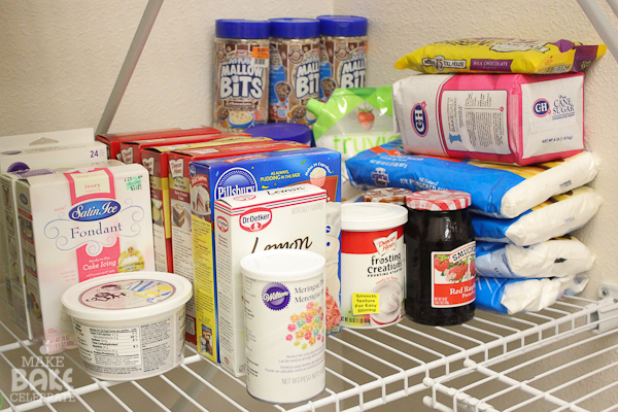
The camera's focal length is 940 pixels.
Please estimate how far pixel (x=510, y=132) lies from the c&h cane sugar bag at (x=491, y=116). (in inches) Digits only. 1.0
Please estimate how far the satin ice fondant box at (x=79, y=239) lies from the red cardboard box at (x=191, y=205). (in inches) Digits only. 4.2
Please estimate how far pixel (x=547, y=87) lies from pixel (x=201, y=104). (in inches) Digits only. 18.6
